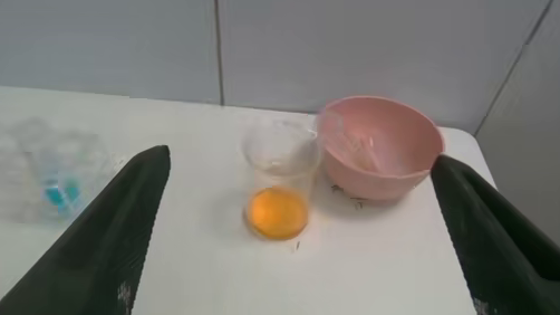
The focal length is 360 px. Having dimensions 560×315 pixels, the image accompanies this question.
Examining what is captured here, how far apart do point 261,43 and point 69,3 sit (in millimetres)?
262

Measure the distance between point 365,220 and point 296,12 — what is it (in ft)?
0.902

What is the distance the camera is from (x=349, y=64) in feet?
1.696

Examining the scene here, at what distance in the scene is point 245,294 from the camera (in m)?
0.353

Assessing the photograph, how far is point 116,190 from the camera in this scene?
0.097 m

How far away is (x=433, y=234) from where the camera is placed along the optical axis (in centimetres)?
42.0

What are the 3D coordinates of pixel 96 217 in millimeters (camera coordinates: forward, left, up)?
(88, 46, -15)

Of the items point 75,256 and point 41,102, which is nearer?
point 75,256

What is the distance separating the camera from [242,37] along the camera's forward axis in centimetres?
50.1

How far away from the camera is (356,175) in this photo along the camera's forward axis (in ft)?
1.282

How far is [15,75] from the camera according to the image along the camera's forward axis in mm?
567

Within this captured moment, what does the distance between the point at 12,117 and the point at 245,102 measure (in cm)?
35.1

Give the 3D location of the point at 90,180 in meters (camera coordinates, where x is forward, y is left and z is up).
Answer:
(0.451, 0.240, -0.029)

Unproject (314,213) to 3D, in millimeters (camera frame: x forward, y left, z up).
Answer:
(431, -40, -68)

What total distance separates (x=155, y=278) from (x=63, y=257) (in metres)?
0.310

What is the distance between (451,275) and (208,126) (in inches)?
14.59

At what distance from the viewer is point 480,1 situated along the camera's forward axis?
1.487 feet

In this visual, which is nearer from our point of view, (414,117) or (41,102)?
(414,117)

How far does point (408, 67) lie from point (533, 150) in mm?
274

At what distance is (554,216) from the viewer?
27.60 inches

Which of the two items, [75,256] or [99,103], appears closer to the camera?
[75,256]

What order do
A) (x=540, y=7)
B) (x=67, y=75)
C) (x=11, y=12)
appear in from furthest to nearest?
(x=67, y=75) → (x=11, y=12) → (x=540, y=7)

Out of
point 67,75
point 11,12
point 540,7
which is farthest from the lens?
point 67,75
